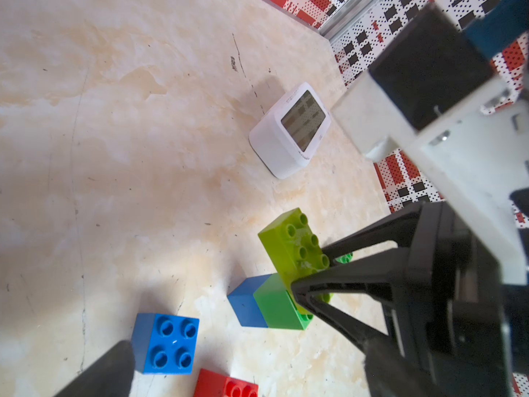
**Which way would a fan aimed from the blue brick at <164, 334> at the green brick at <275, 304> push the air, left or right as seen by the camera?**
right

**Which one, the blue brick at <164, 334> or the green brick at <275, 304>, is not the rightmost of the two?**
the blue brick

